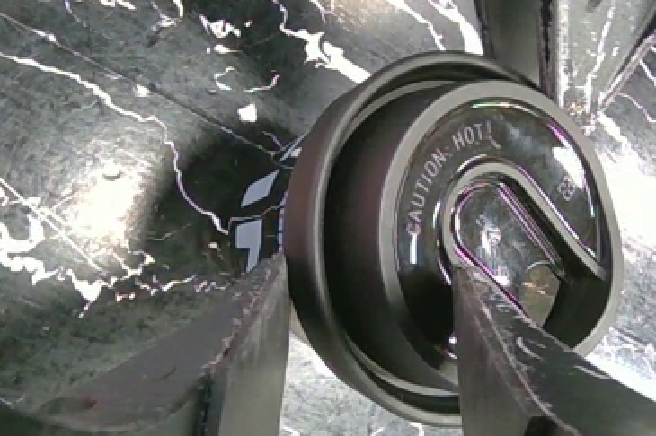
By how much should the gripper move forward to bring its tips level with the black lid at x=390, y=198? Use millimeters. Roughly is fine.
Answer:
8 mm
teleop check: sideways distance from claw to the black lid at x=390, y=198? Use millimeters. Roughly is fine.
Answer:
3 mm right
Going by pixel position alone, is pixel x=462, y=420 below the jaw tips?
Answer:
yes
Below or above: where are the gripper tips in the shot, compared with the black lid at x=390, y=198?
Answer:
below
